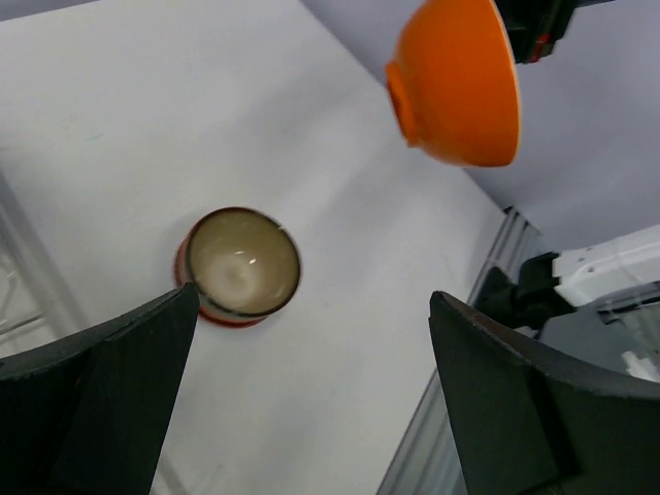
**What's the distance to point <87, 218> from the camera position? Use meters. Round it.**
0.43 m

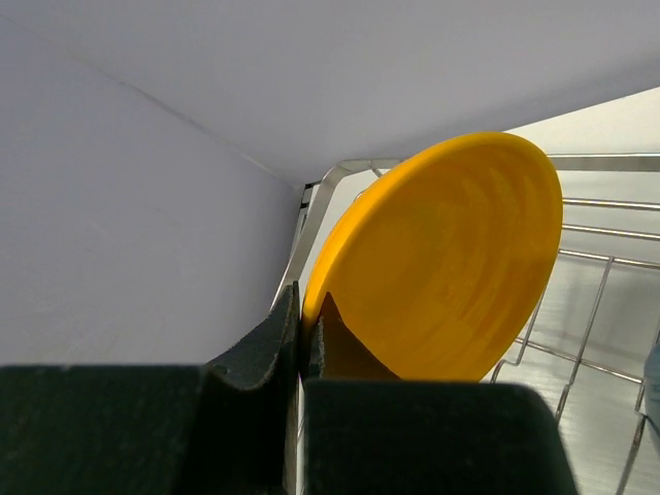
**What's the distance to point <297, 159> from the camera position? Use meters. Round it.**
0.51 m

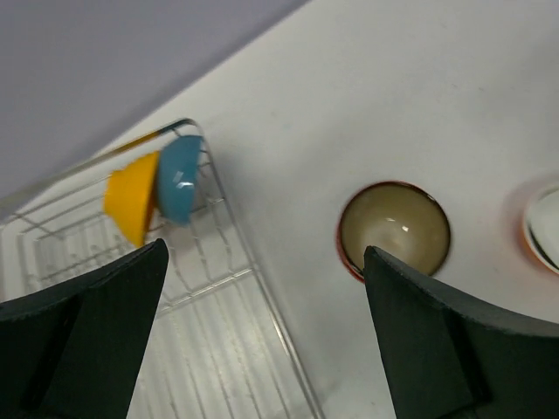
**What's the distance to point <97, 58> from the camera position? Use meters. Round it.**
0.46 m

